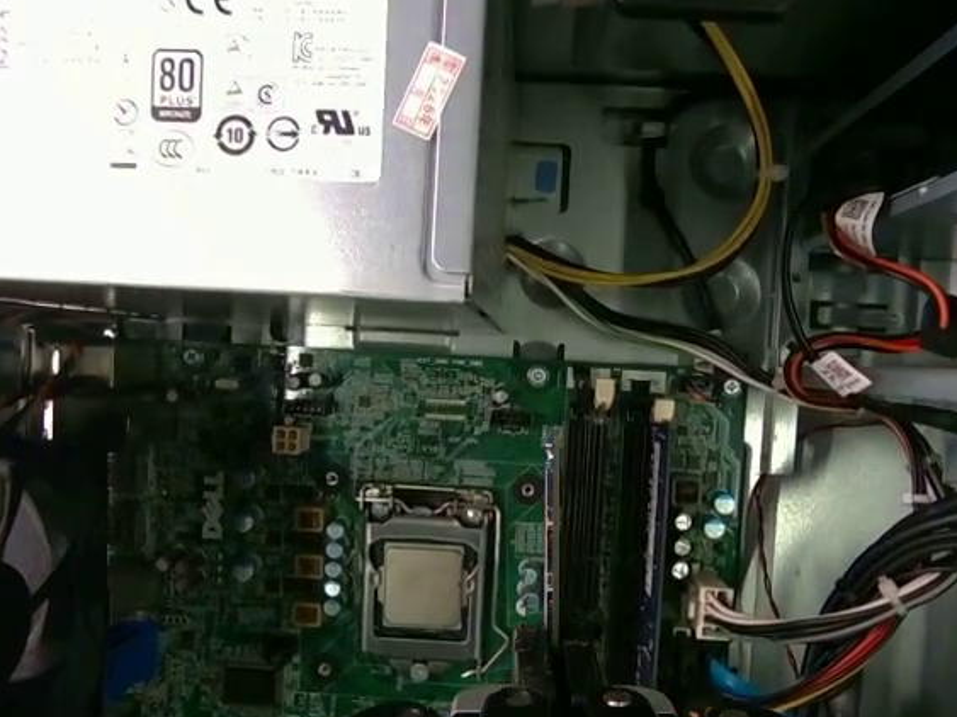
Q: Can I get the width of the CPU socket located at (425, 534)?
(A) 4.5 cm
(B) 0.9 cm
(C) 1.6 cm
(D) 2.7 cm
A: (A) 4.5 cm
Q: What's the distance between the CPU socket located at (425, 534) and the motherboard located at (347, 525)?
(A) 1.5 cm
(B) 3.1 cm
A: (B) 3.1 cm
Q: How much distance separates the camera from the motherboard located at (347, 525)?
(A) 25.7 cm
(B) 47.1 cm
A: (A) 25.7 cm
